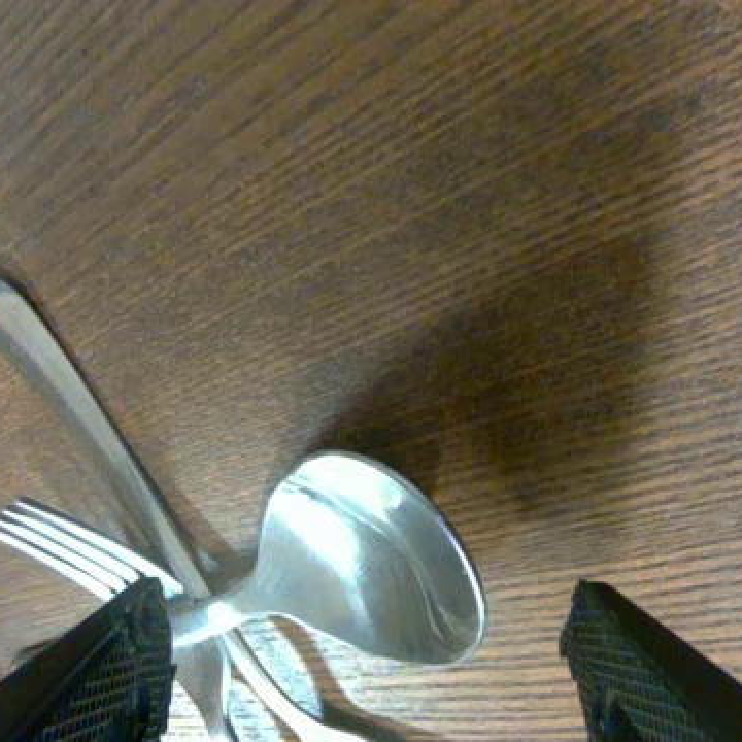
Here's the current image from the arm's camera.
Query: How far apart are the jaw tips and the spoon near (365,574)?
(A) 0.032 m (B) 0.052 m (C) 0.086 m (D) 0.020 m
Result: A
